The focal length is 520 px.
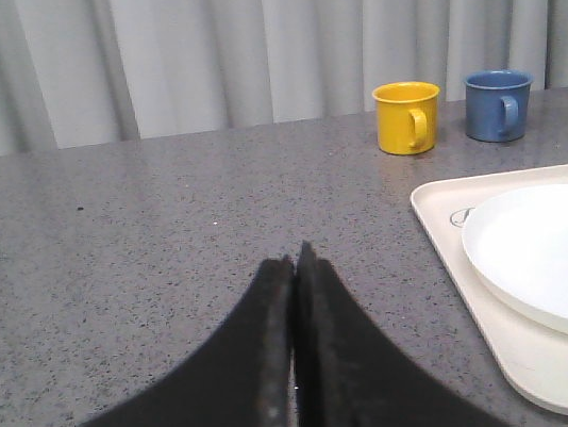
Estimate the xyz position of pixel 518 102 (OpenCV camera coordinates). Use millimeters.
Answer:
(258, -122, 564)

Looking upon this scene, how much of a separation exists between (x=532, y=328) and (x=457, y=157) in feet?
0.918

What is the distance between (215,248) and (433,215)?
19.7 centimetres

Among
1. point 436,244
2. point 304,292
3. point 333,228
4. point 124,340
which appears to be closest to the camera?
point 304,292

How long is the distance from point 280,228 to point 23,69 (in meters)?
0.467

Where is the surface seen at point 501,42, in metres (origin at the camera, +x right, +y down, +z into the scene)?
(0.310, -0.244, 0.726)

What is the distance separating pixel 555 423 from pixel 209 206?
0.362 meters

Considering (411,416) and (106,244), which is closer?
(411,416)

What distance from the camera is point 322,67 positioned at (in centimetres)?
72.8

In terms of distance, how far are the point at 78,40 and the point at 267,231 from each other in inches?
16.12

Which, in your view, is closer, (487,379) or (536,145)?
(487,379)

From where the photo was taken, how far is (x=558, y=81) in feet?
2.472

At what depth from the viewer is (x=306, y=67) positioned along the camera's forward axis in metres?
0.718

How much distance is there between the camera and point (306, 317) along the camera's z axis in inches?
3.91

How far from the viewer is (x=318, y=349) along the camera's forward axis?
0.083 m

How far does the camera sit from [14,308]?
425mm

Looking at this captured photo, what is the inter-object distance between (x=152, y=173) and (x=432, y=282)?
381mm

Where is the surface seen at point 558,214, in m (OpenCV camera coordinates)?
(0.230, 0.001, 0.435)

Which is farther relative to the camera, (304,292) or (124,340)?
(124,340)

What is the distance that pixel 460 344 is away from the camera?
33.1 centimetres

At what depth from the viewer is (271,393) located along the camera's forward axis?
0.067m

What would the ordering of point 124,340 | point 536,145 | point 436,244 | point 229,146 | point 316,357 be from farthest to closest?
point 229,146
point 536,145
point 436,244
point 124,340
point 316,357

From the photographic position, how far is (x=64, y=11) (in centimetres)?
66.8
